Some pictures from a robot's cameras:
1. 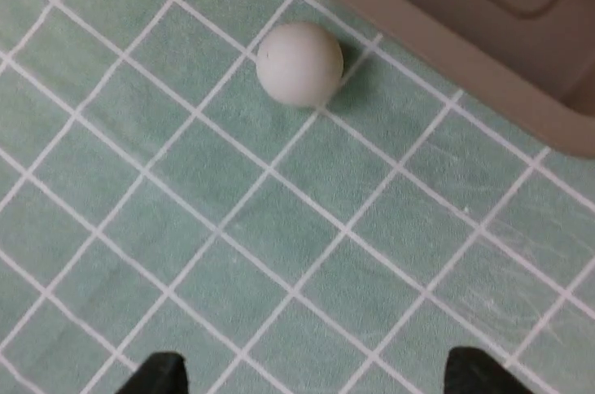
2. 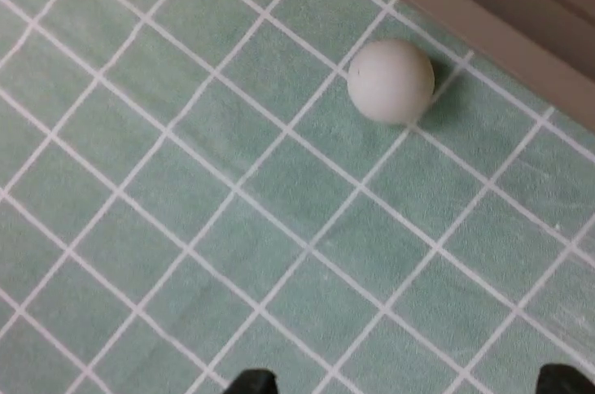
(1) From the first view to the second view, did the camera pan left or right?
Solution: left
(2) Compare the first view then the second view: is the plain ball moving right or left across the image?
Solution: right
